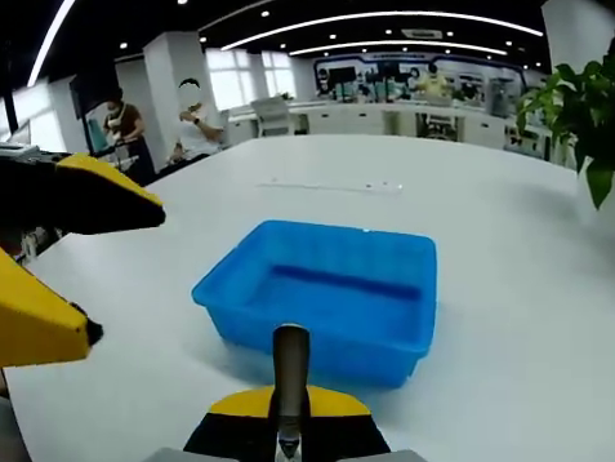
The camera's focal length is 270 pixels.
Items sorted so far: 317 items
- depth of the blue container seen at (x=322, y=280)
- 260 mm.
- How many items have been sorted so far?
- 317 items
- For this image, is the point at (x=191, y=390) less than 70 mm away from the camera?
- No.
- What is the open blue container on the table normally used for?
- Holding or storing small items
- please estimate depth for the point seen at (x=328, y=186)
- 507 mm.
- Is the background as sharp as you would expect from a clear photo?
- No, the background looks soft and lacks fine detail.
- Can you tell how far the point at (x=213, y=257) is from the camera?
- 330 mm.
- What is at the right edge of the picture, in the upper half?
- It is a leafy green plant.
